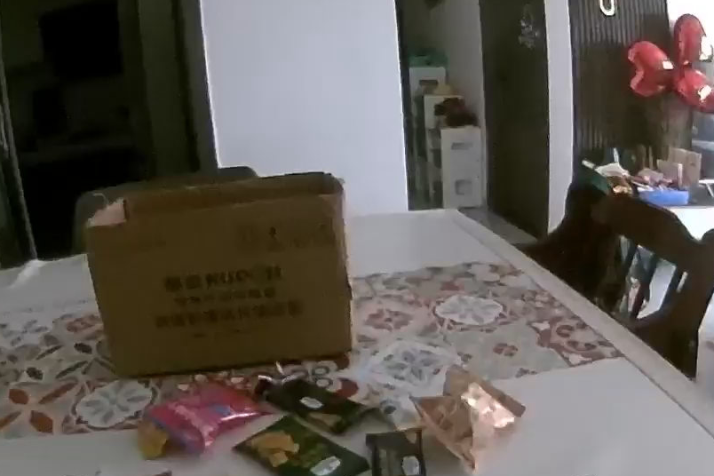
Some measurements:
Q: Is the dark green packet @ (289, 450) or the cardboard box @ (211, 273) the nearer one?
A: I'd say the dark green packet.
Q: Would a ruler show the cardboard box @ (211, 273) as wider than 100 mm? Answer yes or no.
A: Yes
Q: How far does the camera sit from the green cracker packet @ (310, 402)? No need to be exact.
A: Somewhere near 43 cm.
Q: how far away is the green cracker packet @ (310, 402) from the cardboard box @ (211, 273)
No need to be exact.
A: That's roughly 14 cm.
